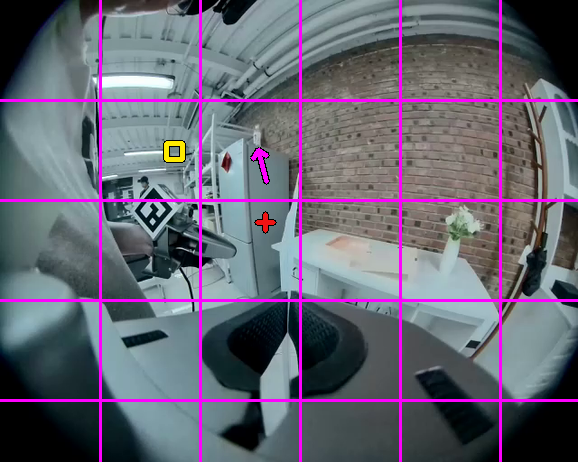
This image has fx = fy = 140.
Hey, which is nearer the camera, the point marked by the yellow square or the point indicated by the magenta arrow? the point indicated by the magenta arrow
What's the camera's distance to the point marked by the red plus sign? roughly 125 centimeters
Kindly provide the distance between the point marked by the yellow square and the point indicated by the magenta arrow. roughly 480 centimeters
